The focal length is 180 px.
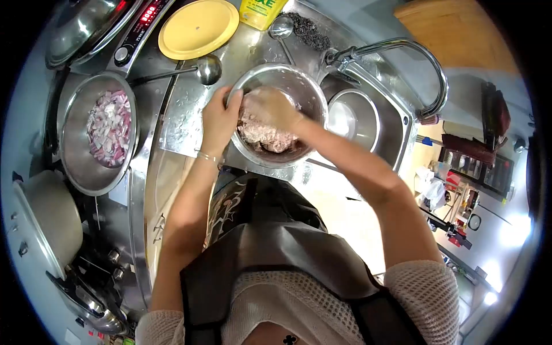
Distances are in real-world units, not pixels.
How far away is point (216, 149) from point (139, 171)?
23.9 centimetres

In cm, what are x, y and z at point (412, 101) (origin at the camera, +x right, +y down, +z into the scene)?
(59.1, -31.4, 50.7)

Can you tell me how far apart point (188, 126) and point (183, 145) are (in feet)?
0.151

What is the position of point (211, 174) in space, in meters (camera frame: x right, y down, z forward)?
(-0.101, -0.004, 0.288)

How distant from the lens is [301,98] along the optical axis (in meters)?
0.392

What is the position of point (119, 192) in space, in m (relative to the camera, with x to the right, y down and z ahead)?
(-0.390, 0.040, 0.330)

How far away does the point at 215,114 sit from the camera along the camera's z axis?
272mm

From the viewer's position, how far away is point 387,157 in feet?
2.411

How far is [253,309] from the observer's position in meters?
0.142

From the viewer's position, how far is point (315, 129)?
0.294 metres

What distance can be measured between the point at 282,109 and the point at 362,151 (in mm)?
153

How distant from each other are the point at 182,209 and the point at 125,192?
24.0 centimetres

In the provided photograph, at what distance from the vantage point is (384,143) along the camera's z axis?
27.53 inches

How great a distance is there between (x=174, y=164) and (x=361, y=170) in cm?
63.8

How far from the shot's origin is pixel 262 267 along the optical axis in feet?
0.430

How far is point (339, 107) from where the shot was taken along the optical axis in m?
0.616

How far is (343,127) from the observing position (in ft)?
2.077
